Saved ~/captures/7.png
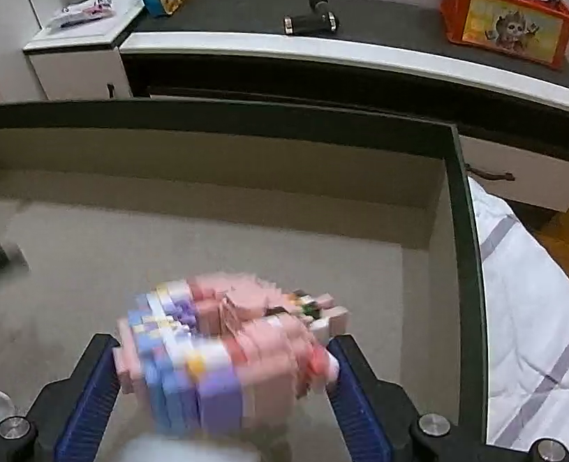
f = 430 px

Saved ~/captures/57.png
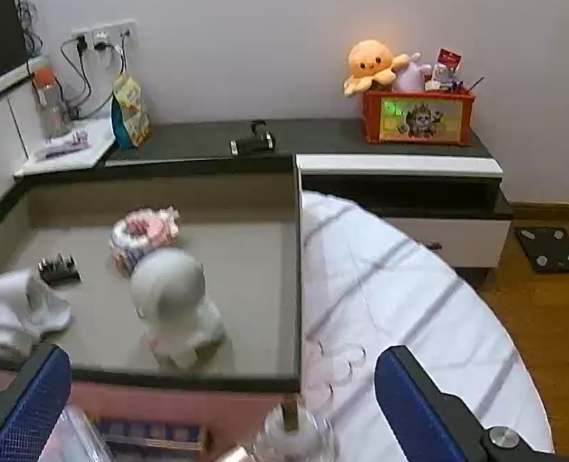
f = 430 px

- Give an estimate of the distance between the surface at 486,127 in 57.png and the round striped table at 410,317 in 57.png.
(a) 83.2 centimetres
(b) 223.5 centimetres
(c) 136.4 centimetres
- (c)
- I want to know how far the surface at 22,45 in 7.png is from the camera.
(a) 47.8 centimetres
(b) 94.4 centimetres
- (b)
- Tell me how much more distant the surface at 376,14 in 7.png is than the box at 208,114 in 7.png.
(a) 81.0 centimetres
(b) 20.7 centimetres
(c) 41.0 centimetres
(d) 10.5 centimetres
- (a)
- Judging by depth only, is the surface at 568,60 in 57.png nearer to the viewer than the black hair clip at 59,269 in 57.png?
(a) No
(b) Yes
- (a)
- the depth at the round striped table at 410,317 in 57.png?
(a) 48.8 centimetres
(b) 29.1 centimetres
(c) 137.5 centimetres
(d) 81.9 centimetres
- (b)
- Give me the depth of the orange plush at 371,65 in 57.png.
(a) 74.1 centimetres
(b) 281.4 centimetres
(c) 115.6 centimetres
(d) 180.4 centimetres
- (c)
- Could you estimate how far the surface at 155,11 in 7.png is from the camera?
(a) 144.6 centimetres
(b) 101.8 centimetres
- (b)
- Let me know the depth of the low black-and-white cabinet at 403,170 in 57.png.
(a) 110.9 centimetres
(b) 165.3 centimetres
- (a)
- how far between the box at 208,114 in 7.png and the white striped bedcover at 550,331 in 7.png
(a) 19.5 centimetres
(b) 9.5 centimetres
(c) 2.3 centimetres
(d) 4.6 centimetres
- (a)
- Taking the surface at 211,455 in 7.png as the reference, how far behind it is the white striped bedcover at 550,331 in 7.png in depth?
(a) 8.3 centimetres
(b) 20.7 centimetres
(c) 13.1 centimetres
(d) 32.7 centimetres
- (a)
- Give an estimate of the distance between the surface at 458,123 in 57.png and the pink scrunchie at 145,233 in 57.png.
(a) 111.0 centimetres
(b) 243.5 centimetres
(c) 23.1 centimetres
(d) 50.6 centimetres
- (a)
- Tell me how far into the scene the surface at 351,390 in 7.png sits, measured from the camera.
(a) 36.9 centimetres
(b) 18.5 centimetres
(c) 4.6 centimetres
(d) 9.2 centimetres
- (d)
